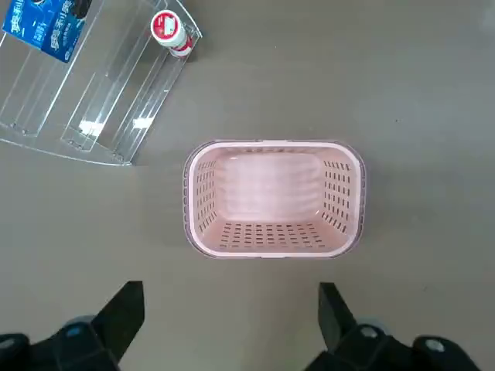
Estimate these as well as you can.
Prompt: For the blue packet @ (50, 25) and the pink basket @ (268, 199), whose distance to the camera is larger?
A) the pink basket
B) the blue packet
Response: A) the pink basket

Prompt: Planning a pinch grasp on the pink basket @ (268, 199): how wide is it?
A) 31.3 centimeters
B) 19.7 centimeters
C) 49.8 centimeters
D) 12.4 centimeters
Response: B) 19.7 centimeters

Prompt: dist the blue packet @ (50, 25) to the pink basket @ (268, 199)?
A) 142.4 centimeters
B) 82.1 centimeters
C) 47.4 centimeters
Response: C) 47.4 centimeters

